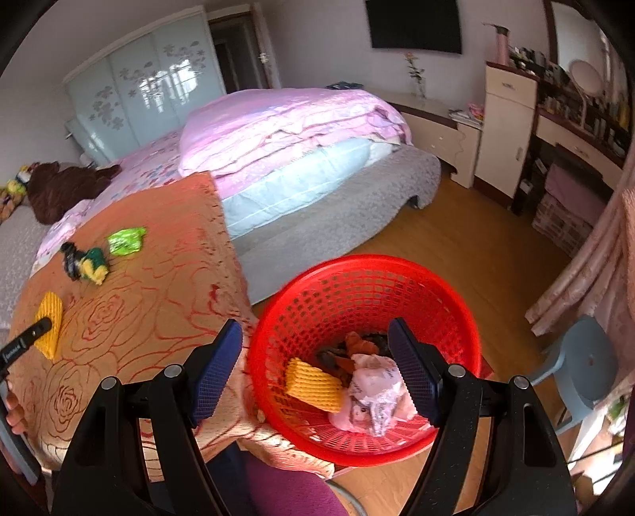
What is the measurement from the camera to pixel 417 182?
0.959 m

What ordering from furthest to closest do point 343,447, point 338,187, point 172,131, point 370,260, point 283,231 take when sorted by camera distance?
point 172,131
point 338,187
point 283,231
point 370,260
point 343,447

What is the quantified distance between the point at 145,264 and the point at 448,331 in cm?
34.2

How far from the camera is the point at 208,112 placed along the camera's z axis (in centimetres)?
111.1

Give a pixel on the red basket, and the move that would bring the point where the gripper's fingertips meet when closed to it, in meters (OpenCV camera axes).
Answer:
(357,278), offset (0.046, -0.018, 0.142)

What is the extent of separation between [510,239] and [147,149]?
2.544 meters

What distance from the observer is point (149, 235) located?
0.281 m

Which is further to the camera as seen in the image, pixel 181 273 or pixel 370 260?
pixel 370 260

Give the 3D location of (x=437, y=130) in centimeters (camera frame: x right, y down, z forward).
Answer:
(73.5, -78.8, 118.4)

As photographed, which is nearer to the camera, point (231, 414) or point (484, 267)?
point (231, 414)

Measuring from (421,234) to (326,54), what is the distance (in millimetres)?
2515

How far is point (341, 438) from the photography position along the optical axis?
208 mm

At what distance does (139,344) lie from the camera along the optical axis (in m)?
0.166

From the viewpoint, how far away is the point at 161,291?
0.671ft

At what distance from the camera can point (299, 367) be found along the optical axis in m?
0.244

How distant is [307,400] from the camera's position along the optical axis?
229 mm

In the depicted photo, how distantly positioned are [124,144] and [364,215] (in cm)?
361.0

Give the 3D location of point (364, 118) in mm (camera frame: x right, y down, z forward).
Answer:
(187, -543, 806)
